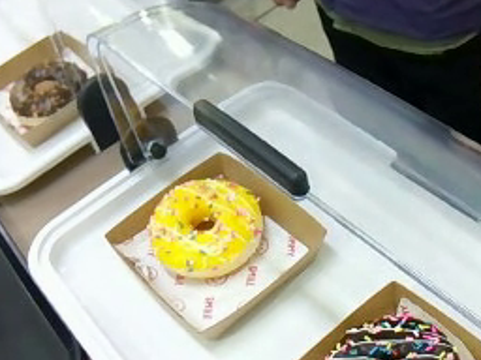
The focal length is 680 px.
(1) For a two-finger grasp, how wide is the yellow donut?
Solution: 9.3 cm
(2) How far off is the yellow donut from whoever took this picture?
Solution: 56.4 cm
